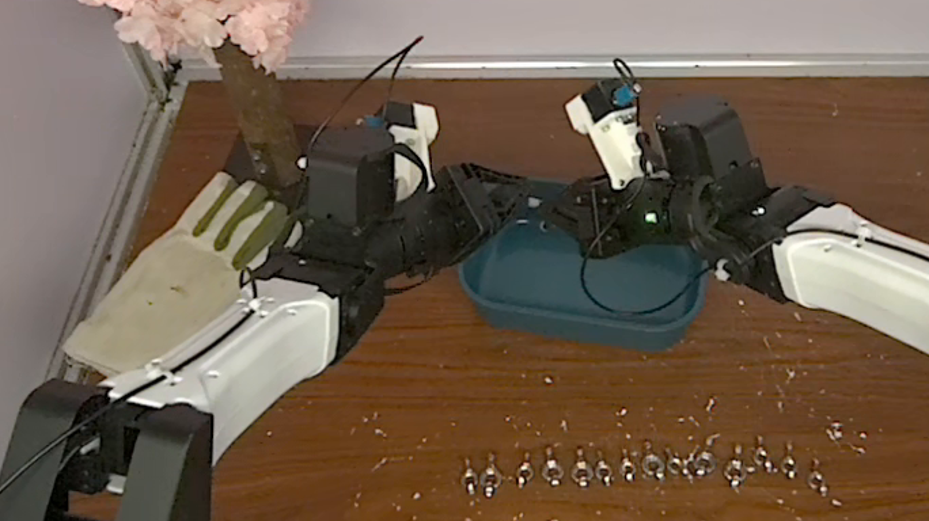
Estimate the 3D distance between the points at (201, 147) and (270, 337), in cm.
63.5
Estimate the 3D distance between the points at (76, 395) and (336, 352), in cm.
20.5
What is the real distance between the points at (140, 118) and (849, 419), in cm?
92.5
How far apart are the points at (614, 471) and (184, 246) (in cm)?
52.5
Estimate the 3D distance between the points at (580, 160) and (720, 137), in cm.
15.5
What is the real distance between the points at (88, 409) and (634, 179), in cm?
46.7
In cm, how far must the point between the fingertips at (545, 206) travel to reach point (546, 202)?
1.1
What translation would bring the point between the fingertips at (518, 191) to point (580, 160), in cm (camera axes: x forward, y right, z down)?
-5.0, 5.6, -2.9
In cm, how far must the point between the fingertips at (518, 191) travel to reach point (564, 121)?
8.6
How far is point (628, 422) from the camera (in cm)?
93.8
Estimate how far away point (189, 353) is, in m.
0.551
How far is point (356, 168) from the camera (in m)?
0.700
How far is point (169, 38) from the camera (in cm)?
86.1
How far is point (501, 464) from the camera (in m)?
0.905
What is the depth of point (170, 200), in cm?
111.3
